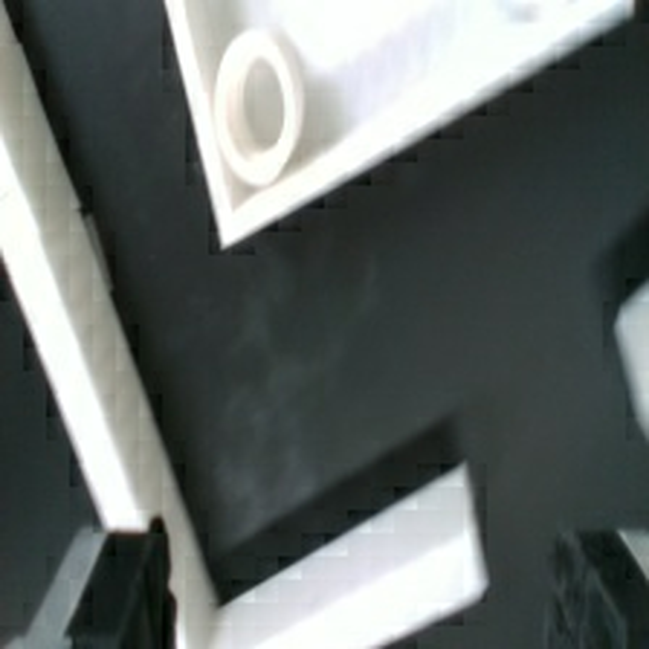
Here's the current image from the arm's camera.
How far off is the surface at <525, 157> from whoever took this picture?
20.5 centimetres
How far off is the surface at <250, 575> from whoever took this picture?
26.5 centimetres
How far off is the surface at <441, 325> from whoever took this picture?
22.4 centimetres
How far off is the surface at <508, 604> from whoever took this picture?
25.2 centimetres
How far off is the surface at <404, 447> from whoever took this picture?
23.9 centimetres
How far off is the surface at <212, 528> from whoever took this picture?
26.2 centimetres
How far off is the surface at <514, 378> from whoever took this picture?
22.6 centimetres
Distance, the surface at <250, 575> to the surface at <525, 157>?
19.2 centimetres
